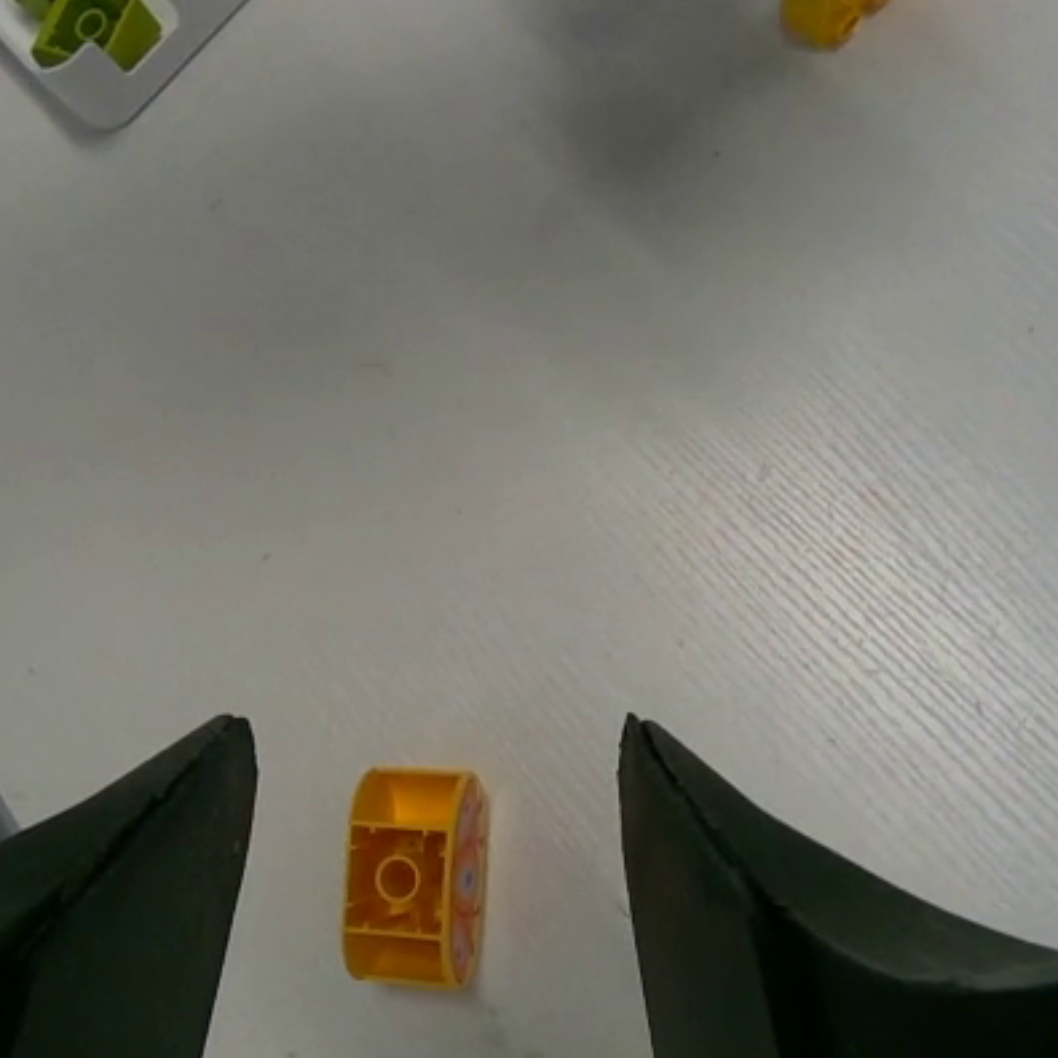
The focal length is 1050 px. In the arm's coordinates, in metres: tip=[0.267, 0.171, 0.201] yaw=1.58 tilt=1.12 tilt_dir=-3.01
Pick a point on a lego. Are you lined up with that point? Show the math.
Lego: at (416, 818)
Where the gripper would land if lowered vertically: (611, 804)
Error right in the picture: about -0.052 m
Error up in the picture: about -0.006 m
Picture right, in the arm's axes = (cos(yaw), sin(yaw)) = (cos(1.58), sin(1.58)) = (-0.009, 1.000)
Picture up, in the arm's axes = (-sin(yaw), cos(yaw)) = (-1.000, -0.009)
Move = error right * picture right + error up * picture up = -0.052 * (-0.009, 1.000) + (-0.006) * (-1.000, -0.009) = (0.006, -0.052) m
New position = tip + move = (0.267, 0.171) + (0.006, -0.052) = (0.273, 0.119) m
Length of the move = sqrt(0.006^2 + (-0.052)^2) = 0.052 m
Lined up (within 0.02 m)? 0.052 >= 0.02, so no
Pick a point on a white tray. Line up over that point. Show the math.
White tray: at (79, 87)
Where the gripper would land if lowered vertically: (611, 804)
Error right in the picture: about -0.197 m
Error up in the picture: about 0.274 m
Picture right, in the arm's axes = (cos(yaw), sin(yaw)) = (cos(1.58), sin(1.58)) = (-0.009, 1.000)
Picture up, in the arm's axes = (-sin(yaw), cos(yaw)) = (-1.000, -0.009)
Move = error right * picture right + error up * picture up = -0.197 * (-0.009, 1.000) + 0.274 * (-1.000, -0.009) = (-0.272, -0.199) m
New position = tip + move = (0.267, 0.171) + (-0.272, -0.199) = (-0.005, -0.028) m
Length of the move = sqrt((-0.272)^2 + (-0.199)^2) = 0.337 m
Lined up before the move (within 0.02 m)? 0.337 >= 0.02, so no
